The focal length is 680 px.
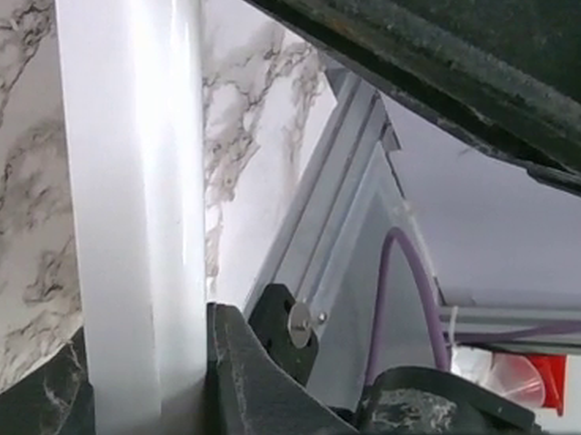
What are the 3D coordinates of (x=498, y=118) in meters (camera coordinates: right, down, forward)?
(0.026, -0.013, 0.092)

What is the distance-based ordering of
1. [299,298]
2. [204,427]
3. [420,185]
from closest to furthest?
[204,427]
[299,298]
[420,185]

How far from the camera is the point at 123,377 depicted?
0.097 m

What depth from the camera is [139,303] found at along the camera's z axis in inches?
3.71

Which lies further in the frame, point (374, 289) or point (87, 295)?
point (374, 289)

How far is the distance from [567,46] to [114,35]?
0.186 ft

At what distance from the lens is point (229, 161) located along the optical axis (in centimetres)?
39.6

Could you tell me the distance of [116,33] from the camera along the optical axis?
0.084 metres

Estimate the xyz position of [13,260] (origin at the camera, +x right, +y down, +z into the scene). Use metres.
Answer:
(-0.109, 0.017, 0.258)

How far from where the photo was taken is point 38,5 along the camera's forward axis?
27.2 centimetres

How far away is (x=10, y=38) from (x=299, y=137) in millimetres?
240

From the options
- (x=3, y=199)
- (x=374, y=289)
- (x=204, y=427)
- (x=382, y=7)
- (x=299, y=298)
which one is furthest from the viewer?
(x=374, y=289)

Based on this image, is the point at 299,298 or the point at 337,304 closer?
the point at 299,298

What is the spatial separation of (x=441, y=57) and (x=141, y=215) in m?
0.043

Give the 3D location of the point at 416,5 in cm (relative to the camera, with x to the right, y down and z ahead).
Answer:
(1.5, -2.5, 8.5)

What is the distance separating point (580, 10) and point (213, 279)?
30.2 cm

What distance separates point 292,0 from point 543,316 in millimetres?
636

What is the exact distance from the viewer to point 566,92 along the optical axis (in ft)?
0.299

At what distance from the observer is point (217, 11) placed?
0.387m

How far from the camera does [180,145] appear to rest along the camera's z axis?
0.094 metres

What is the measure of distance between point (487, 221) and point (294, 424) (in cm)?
57.9

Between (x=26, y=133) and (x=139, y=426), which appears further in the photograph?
(x=26, y=133)

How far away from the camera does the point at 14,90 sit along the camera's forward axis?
26.2 cm
